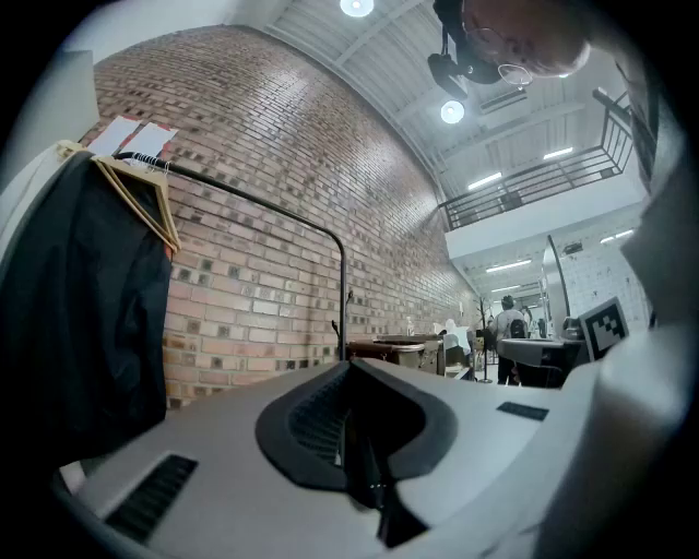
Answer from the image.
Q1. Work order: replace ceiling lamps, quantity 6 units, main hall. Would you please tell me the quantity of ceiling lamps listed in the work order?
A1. 6 units

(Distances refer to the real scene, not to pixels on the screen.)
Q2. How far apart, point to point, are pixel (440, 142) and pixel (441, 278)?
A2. They're about 4.50 metres apart.

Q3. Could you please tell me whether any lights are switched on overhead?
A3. Yes, several lights are on overhead.

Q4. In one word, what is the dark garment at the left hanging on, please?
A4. Hanger

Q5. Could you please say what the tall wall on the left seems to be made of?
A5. Reddish bricks

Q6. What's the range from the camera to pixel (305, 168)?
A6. It's roughly 0.98 metres from the lens.

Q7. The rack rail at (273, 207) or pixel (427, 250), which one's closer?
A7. The rack rail at (273, 207) is the nearer one.

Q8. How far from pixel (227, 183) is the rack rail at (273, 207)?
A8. That's roughly 0.36 metres.

